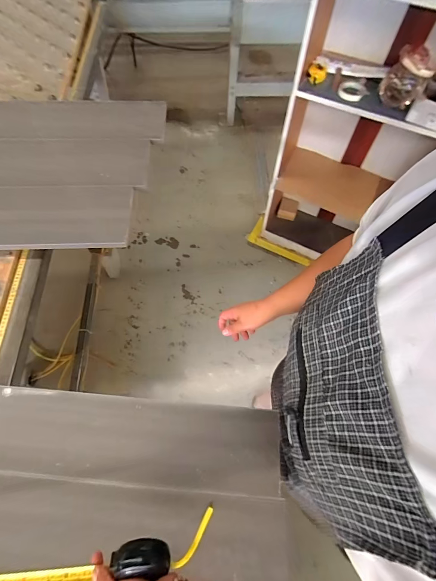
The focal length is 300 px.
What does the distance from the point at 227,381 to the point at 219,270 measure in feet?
1.981

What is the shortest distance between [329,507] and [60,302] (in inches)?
65.89

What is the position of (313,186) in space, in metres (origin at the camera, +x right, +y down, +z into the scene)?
(0.455, -0.495, 1.417)

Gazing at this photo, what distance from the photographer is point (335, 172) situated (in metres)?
1.395

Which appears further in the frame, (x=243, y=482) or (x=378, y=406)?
(x=243, y=482)

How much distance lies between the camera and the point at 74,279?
166.1 cm

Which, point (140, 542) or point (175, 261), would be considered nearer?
point (140, 542)

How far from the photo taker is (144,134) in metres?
0.918

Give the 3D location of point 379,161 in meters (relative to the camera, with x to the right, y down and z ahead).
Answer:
(0.677, -0.541, 1.249)

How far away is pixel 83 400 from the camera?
565 mm

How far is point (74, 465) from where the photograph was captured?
512 mm

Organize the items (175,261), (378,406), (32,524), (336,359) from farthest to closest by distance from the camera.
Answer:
(175,261) → (32,524) → (336,359) → (378,406)

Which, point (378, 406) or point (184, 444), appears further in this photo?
point (184, 444)

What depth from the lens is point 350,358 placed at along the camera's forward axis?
28.3 centimetres

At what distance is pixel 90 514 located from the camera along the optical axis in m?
0.481

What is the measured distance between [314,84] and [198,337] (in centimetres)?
114.3

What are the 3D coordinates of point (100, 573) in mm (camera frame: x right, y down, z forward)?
(-147, 355, 375)

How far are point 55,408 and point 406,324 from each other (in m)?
0.583

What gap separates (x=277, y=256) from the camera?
1.702 metres

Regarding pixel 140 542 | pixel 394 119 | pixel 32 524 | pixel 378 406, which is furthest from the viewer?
pixel 394 119

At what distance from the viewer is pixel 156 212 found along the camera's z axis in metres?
1.818

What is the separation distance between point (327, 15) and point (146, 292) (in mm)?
1318

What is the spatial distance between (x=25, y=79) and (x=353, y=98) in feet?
3.914
